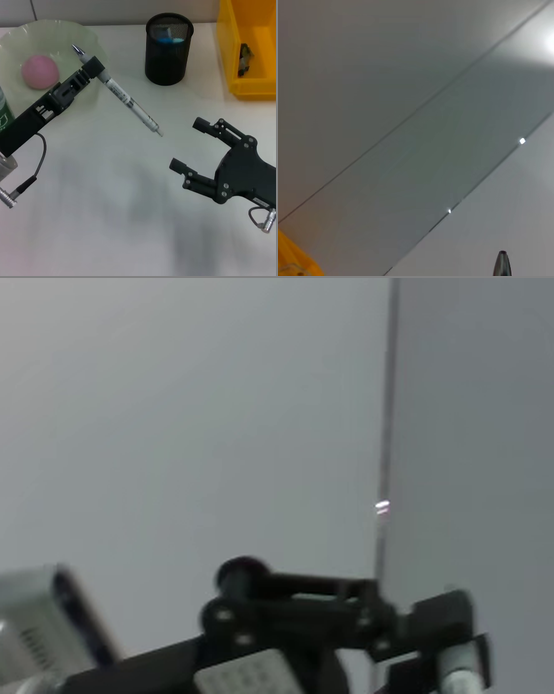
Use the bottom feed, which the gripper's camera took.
> Estimate the distance from the camera to the point at [337, 516]. [mm]
954
> Quick one: depth of the point at [428, 434], in mm?
931
> How far does the point at [428, 434] sit from the point at [337, 516], in mm?
114
> Looking at this photo, what's the depth of the point at [238, 457], in mm?
914
> I want to know how far the point at [449, 522] is from the point at [385, 435]. [mm]
139
> Guess how far the point at [161, 414] is from the lens. [mm]
886
> How far would I have to move to get from the point at [238, 457] to the point at [329, 292] in a straight line, in mm?
192
> How far off is the point at [449, 522] from whoever took this picture, in mm?
884
